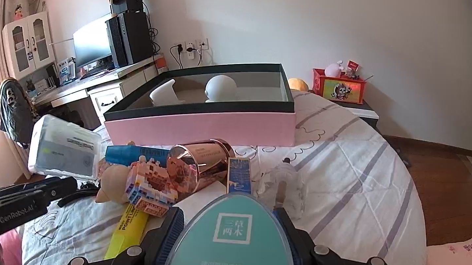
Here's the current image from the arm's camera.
If this scene were split into depth-ordered layers for compositing, would the layer for the monitor sit above the layer for the rose-gold jar?
(A) yes
(B) no
B
Suppose the image is a map with north at the bottom. Is the monitor north of the rose-gold jar?
(A) yes
(B) no
B
Trimming a strip off just one side edge, which side, right or left, would you crop to cut out the rose-gold jar but keep the monitor?
(A) right
(B) left
A
Under the rule 'ignore the monitor unless it is the nearer of it and the rose-gold jar to the lens', is the monitor ignored?
(A) no
(B) yes
B
Which way does the rose-gold jar slide in the picture if it's pulled toward the monitor, right or left?
(A) right
(B) left
B
